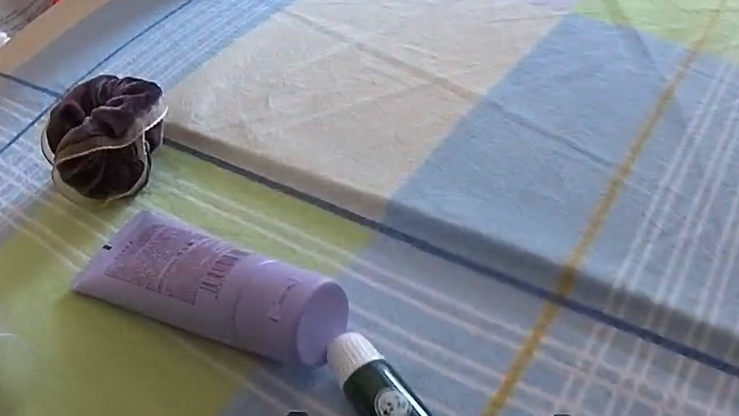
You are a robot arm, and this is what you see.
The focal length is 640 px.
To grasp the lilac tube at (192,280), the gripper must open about 1.2 inches.
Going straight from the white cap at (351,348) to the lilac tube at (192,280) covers 2.2 inches.
